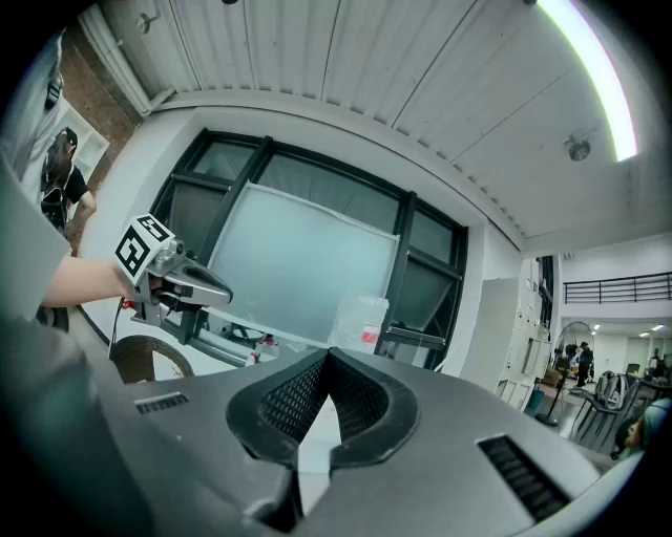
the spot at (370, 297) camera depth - 2.7 feet
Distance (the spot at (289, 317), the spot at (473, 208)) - 7.4 feet
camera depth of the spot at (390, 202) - 5.5 feet
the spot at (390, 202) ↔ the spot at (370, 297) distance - 4.3 feet
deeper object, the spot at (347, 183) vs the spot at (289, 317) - the spot at (347, 183)
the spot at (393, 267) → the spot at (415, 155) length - 3.7 feet
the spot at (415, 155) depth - 4.1 feet
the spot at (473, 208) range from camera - 4.6 feet
